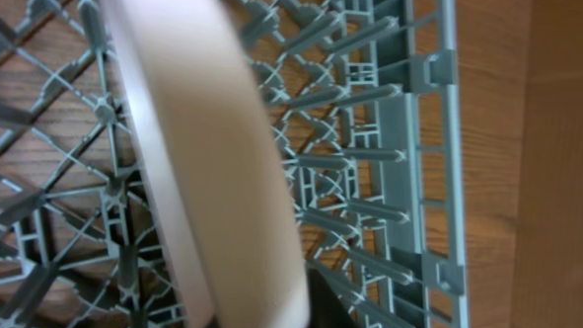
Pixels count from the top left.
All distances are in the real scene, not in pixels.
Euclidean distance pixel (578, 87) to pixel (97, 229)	60.0 cm
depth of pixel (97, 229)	23.1 cm
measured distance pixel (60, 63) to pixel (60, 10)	3.5 cm
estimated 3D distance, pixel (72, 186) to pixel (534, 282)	60.3 cm
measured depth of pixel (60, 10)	20.9 cm
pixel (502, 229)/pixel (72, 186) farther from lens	pixel (502, 229)
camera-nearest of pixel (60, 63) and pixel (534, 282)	pixel (60, 63)
